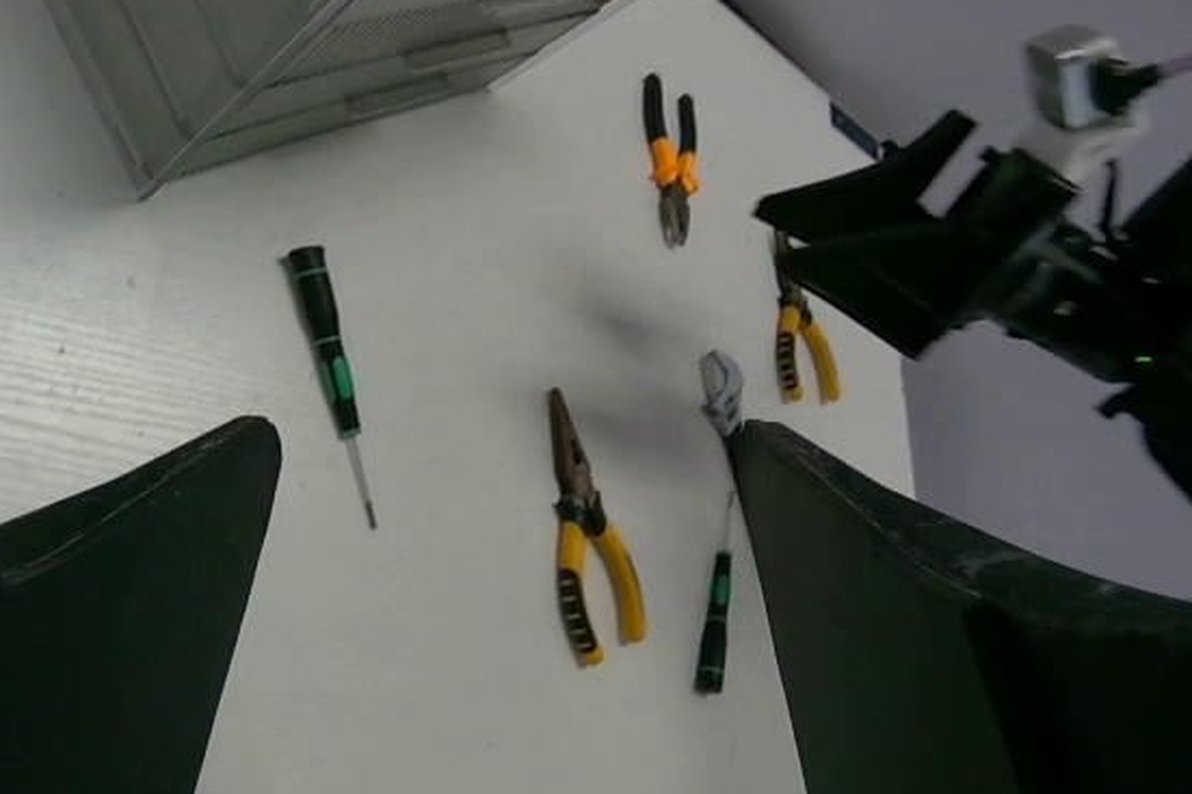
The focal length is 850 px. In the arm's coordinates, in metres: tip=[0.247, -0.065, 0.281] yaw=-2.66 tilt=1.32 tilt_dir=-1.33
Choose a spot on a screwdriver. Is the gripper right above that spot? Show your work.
Screwdriver: at (303, 260)
Going straight down, the gripper lands at: (54, 548)
Gap right in the image ≈ 0.084 m
Gap up in the image ≈ 0.147 m
Image right, in the arm's axes = (cos(yaw), sin(yaw)) = (cos(-2.66), sin(-2.66)) = (-0.886, -0.463)
Image up, in the arm's axes = (-sin(yaw), cos(yaw)) = (0.463, -0.886)
Move = gap right * image right + gap up * image up = 0.084 * (-0.886, -0.463) + 0.147 * (0.463, -0.886) = (-0.006, -0.169) m
New position = tip + move = (0.247, -0.065) + (-0.006, -0.169) = (0.241, -0.234) m
Length of the move = sqrt((-0.006)^2 + (-0.169)^2) = 0.169 m
Lined up (within 0.02 m)? 0.169 >= 0.02, so no
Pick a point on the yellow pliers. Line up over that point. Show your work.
Yellow pliers: at (578, 509)
Going straight down, the gripper lands at: (54, 548)
Gap right in the image ≈ 0.283 m
Gap up in the image ≈ 0.044 m
Image right, in the arm's axes = (cos(yaw), sin(yaw)) = (cos(-2.66), sin(-2.66)) = (-0.886, -0.463)
Image up, in the arm's axes = (-sin(yaw), cos(yaw)) = (0.463, -0.886)
Move = gap right * image right + gap up * image up = 0.283 * (-0.886, -0.463) + 0.044 * (0.463, -0.886) = (-0.230, -0.170) m
New position = tip + move = (0.247, -0.065) + (-0.230, -0.170) = (0.017, -0.235) m
Length of the move = sqrt((-0.230)^2 + (-0.170)^2) = 0.286 m
Lined up already (within 0.02 m)? 0.286 >= 0.02, so no
